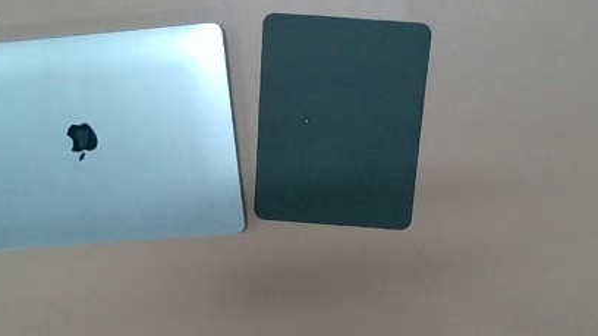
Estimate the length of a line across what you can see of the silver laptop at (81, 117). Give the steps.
True size ≈ 20.6 cm
Opposite edges: (74, 37), (93, 240)
Size in the image = √((93 − 74)² + (240 − 37)²) = 204 px
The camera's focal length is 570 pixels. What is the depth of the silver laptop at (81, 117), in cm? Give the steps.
Depth = focal length × true size ÷ size in the image = 570 × 20.6 ÷ 204 = 57.6 cm
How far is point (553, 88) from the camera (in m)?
0.552
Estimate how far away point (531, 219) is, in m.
0.582
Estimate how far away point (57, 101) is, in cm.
56.2
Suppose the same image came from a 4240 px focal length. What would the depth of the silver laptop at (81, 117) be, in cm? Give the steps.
Depth = focal length × true size ÷ size in the image = 4240 × 20.6 ÷ 204 = 428.2 cm
